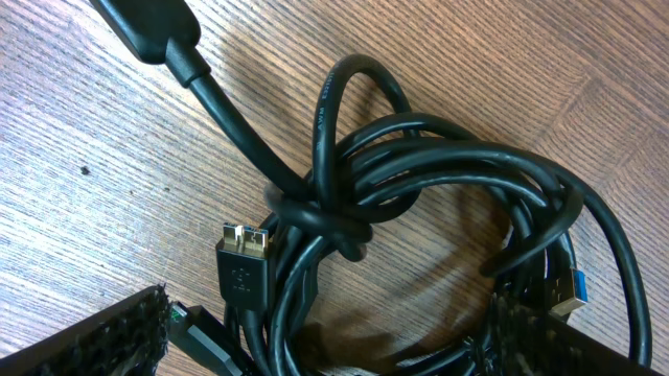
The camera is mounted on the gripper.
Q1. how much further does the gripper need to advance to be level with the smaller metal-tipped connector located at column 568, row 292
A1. 1.4 cm

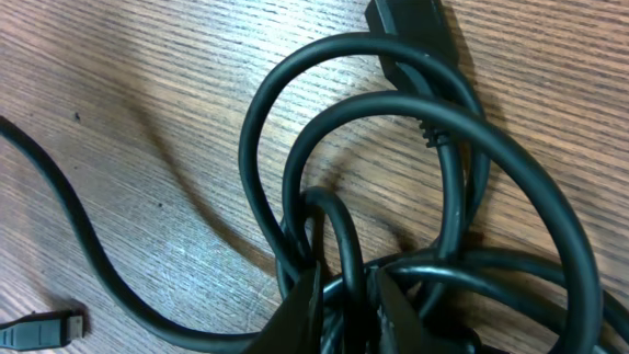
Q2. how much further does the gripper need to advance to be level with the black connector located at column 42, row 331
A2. 3.7 cm

